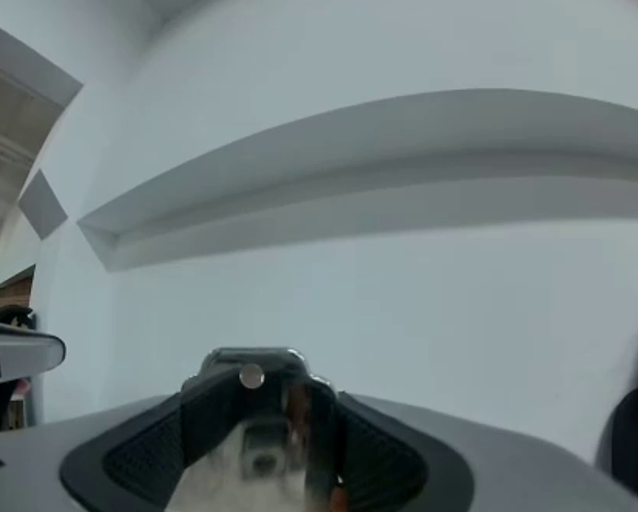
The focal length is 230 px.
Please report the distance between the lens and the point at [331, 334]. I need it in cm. 42.7 centimeters
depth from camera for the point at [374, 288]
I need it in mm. 441 millimeters
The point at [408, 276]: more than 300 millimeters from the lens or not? yes
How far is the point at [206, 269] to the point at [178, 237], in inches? 6.6 inches
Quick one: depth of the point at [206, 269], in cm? 53.8 centimeters
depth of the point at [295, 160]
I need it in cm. 48.8 centimeters
